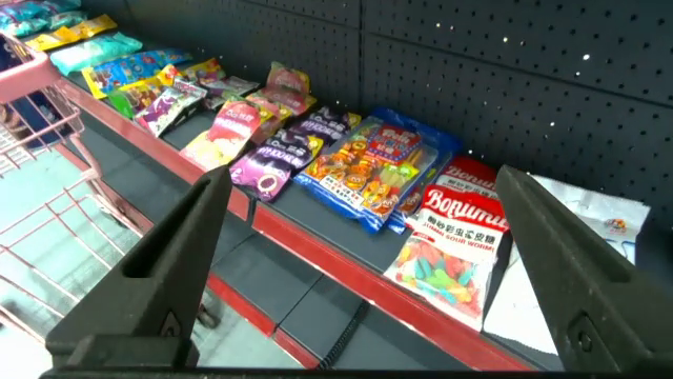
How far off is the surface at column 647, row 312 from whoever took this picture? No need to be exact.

0.07 meters

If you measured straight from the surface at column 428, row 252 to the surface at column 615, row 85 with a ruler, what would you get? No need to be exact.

0.30 meters

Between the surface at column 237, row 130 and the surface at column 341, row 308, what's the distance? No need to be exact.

0.48 meters

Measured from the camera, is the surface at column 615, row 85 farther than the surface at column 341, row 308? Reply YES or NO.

NO

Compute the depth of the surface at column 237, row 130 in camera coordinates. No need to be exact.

0.63 meters

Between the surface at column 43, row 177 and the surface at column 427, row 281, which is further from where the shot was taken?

the surface at column 43, row 177

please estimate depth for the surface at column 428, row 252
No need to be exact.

0.44 meters

